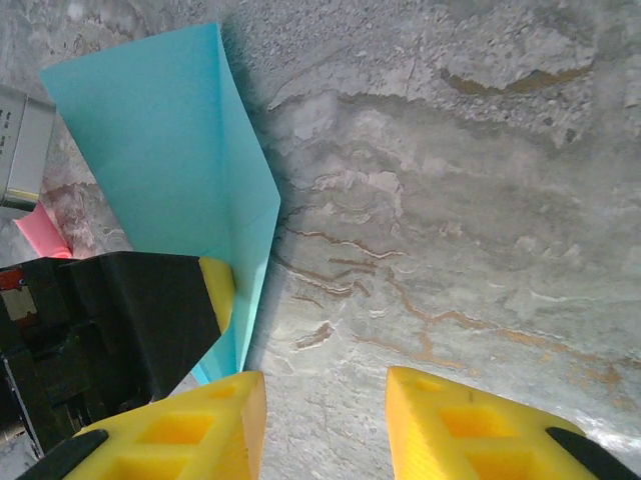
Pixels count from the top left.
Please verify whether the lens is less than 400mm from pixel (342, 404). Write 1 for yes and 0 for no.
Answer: 1
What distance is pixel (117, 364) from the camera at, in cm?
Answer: 14cm
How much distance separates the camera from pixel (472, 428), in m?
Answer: 0.07m
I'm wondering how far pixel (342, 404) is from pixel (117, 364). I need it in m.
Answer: 0.09m
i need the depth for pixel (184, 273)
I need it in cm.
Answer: 16cm
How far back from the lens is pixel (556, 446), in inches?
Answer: 2in
